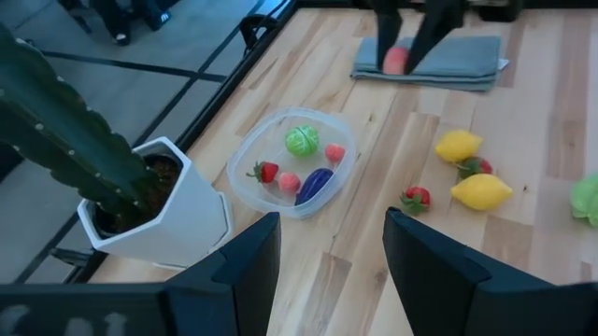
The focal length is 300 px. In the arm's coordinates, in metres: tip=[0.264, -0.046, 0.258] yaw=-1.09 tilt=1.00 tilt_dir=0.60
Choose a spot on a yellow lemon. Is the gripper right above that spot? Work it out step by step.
Yellow lemon: at (482, 191)
Going straight down, the gripper lands: below the image
Error right in the image ≈ 0.158 m
Error up in the image ≈ 0.138 m
Image right, in the arm's axes = (cos(yaw), sin(yaw)) = (cos(-1.09), sin(-1.09)) = (0.462, -0.887)
Image up, in the arm's axes = (-sin(yaw), cos(yaw)) = (0.887, 0.462)
Move = error right × image right + error up × image up = 0.158 × (0.462, -0.887) + 0.138 × (0.887, 0.462) = (0.195, -0.076) m
Goal = tip + move = (0.264, -0.046) + (0.195, -0.076) = (0.459, -0.122) m
Length of the move = √(0.195² + (-0.076)²) = 0.209 m
Lined up (within 0.02 m)? 0.209 ≥ 0.02, so no
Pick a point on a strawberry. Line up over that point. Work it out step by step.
Strawberry: at (266, 168)
Going straight down, the gripper lands: below the image
Error right in the image ≈ -0.110 m
Error up in the image ≈ 0.222 m
Image right, in the arm's axes = (cos(yaw), sin(yaw)) = (cos(-1.09), sin(-1.09)) = (0.462, -0.887)
Image up, in the arm's axes = (-sin(yaw), cos(yaw)) = (0.887, 0.462)
Move = error right × image right + error up × image up = -0.110 × (0.462, -0.887) + 0.222 × (0.887, 0.462) = (0.146, 0.200) m
Goal = tip + move = (0.264, -0.046) + (0.146, 0.200) = (0.410, 0.154) m
Length of the move = √(0.146² + 0.200²) = 0.248 m
Already lined up (within 0.02 m)? 0.248 ≥ 0.02, so no
